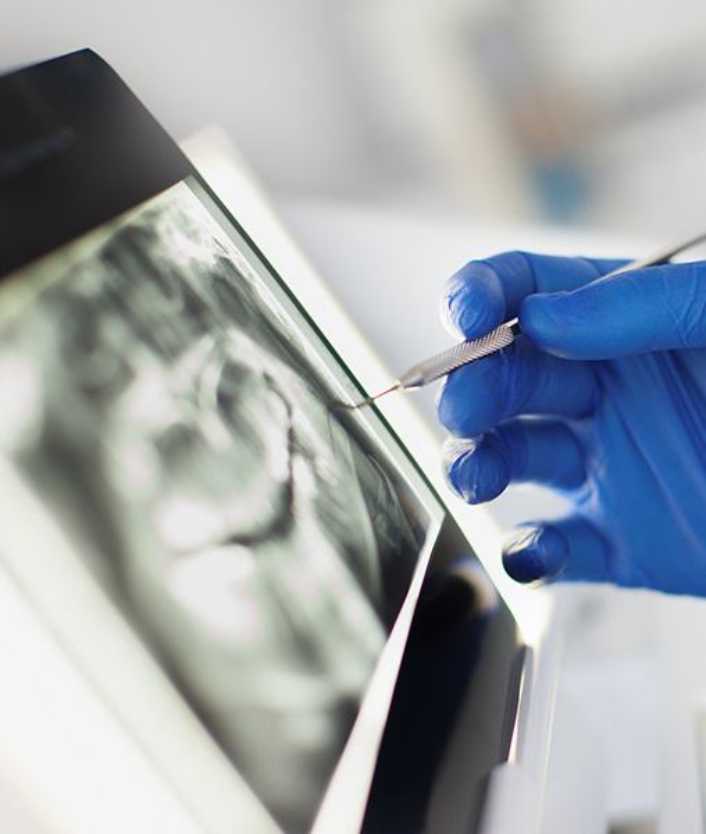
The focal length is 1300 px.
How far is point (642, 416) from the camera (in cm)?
35.8
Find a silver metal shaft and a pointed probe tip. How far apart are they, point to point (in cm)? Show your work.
Silver metal shaft: pixel (459, 356), depth ≈ 31.2 cm
Pointed probe tip: pixel (366, 401), depth ≈ 31.5 cm
Offset in the image plane ≈ 2.5 cm
Depth offset = 31.5 − 31.2 = 0.3 cm
Total distance = √(offset in the image plane² + depth offset²) = √(2.5² + 0.3²) = 2.5 cm
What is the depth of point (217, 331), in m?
0.280
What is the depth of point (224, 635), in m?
0.250
